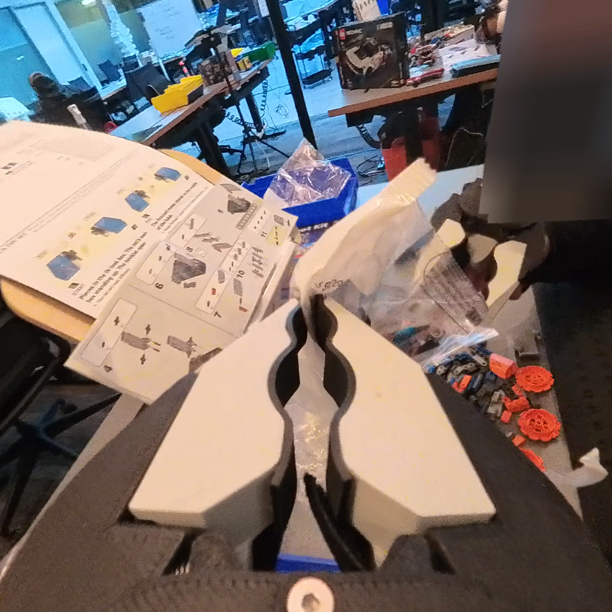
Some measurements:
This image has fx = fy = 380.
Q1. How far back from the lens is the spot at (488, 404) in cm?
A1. 44.6

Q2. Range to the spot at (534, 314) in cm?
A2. 53.4

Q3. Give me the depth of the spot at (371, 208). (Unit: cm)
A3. 12.6

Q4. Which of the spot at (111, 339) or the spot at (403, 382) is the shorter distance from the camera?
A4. spot at (403, 382)

